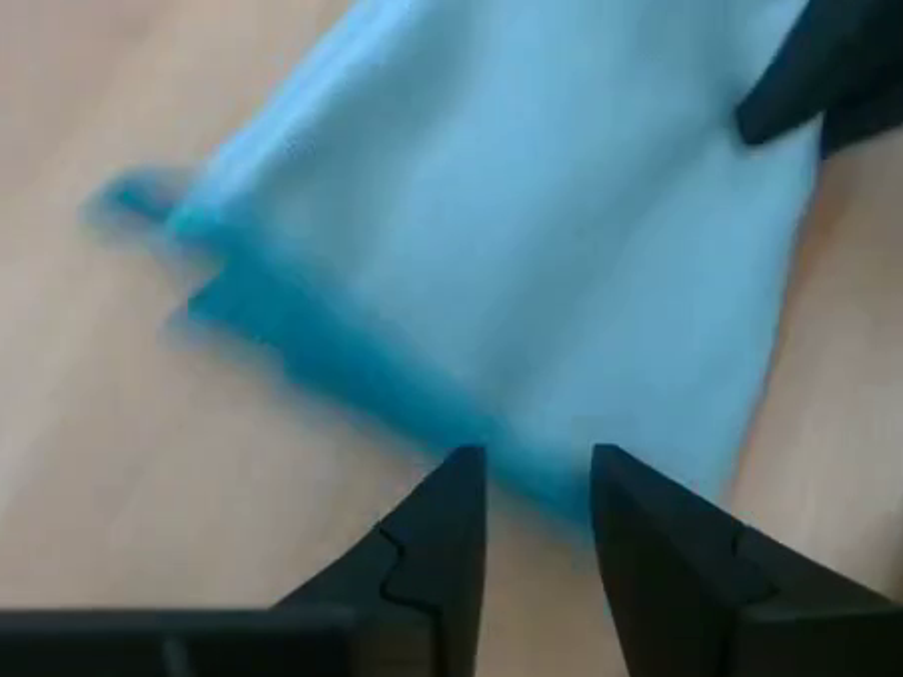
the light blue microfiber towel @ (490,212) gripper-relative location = 8 millimetres left, 40 millimetres up, 35 millimetres forward
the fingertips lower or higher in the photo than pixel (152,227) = lower
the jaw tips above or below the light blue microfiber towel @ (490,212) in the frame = below
